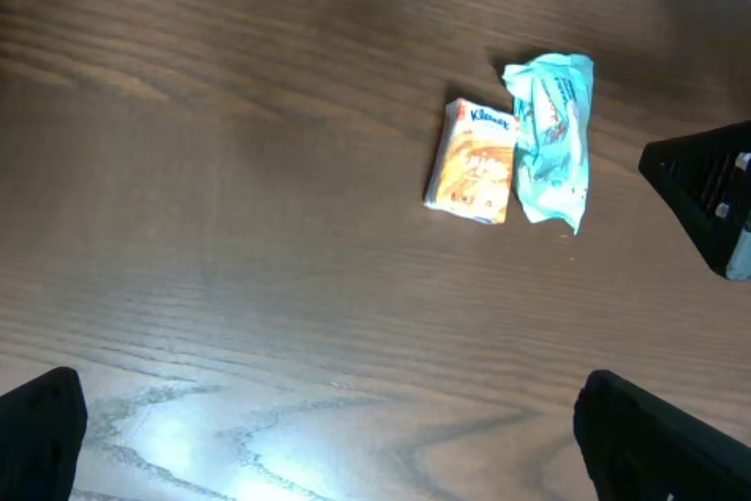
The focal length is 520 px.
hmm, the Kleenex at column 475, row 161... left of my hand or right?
right
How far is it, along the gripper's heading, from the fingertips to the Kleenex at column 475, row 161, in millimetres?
245 millimetres
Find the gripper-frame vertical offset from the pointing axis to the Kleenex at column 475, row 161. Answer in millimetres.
42 millimetres down
